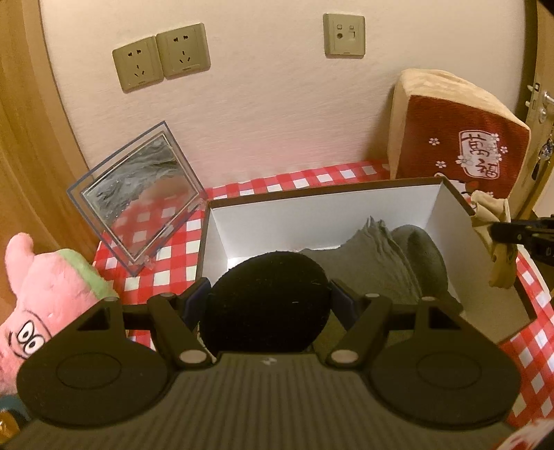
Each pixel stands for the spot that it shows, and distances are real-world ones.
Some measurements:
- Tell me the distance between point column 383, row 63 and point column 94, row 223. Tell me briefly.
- About 59.2 cm.
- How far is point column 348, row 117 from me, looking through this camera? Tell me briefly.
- Around 49.2 cm.
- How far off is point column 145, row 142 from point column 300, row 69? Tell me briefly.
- About 30.3 cm apart.
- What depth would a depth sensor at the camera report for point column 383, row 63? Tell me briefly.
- Looks like 41.7 cm.
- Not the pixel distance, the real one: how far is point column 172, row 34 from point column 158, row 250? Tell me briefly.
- Roughly 37.3 cm in a straight line.
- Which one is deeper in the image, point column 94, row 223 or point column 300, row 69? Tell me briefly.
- Point column 300, row 69, I'd say.
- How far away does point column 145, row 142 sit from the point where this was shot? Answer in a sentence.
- Its depth is about 38.5 cm.
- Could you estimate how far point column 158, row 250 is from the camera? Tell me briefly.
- Close to 41.1 cm.
